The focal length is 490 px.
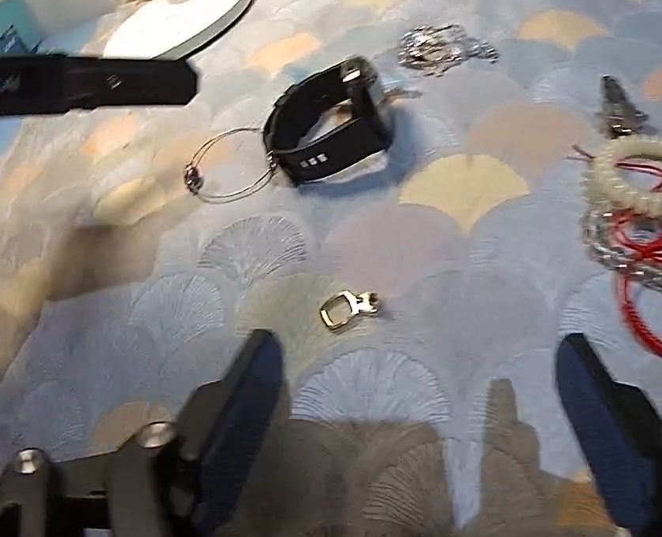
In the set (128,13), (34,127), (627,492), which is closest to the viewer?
(627,492)

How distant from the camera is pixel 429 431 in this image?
0.524ft

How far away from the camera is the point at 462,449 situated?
0.153 meters

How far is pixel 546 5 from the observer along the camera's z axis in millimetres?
272

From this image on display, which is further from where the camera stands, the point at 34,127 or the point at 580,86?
the point at 34,127

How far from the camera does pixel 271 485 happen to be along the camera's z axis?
6.54 inches

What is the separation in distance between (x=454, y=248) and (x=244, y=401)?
0.126 m

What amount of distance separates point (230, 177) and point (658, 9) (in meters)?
0.306

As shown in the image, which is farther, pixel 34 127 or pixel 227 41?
pixel 34 127

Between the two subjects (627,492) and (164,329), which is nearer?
(627,492)

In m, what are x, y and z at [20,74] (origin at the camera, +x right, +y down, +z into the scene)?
(-0.101, -0.055, 0.120)

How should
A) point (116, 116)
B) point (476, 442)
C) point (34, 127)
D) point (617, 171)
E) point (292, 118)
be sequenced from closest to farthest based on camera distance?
point (476, 442)
point (617, 171)
point (292, 118)
point (116, 116)
point (34, 127)

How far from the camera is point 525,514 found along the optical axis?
0.438 feet

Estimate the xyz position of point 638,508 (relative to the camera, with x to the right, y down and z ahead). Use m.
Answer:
(0.047, 0.042, 0.061)

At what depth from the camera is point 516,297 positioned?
0.574 feet

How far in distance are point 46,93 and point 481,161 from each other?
18.6 cm

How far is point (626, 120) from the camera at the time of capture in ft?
0.646

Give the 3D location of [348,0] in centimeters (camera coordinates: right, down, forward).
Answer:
(0.7, -21.0, 34.1)

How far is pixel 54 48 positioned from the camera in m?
0.545

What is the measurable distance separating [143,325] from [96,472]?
0.157m

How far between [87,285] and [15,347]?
0.066 meters

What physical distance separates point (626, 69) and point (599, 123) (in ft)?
0.176

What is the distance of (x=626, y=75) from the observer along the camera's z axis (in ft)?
0.713
